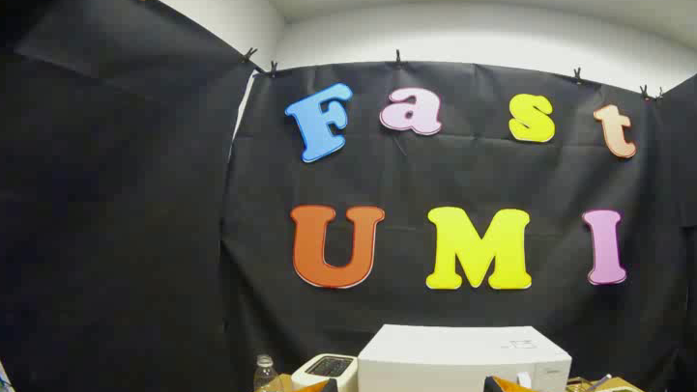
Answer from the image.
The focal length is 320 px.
Query: What distance separates the white microwave oven at <462, 381> from the camera?
Result: 0.398m
Query: Please tell me the depth of the surface at <275, 36> as seen from the camera.
Result: 1.378m
Query: What's the distance to the surface at <307, 236> from the camera position?
Result: 0.984m
